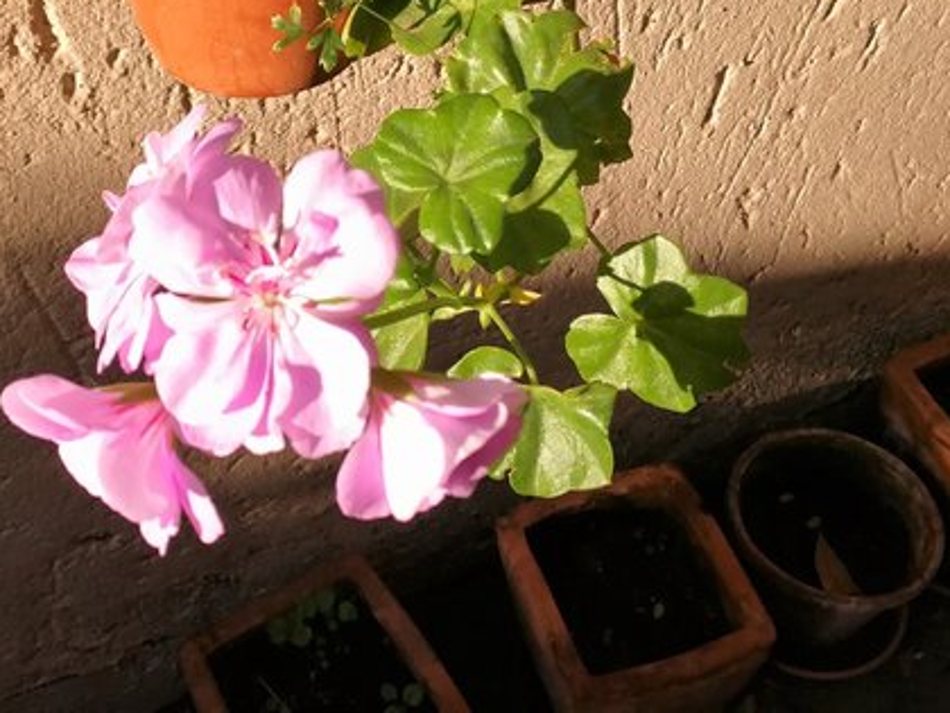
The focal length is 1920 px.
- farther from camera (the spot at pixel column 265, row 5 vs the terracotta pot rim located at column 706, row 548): terracotta pot rim located at column 706, row 548
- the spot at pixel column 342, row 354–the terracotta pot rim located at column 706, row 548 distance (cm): 64
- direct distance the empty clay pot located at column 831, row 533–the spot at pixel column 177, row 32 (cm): 69
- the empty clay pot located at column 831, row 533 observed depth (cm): 120
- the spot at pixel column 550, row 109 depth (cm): 65
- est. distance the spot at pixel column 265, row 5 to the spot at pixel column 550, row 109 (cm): 11
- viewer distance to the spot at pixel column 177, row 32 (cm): 68
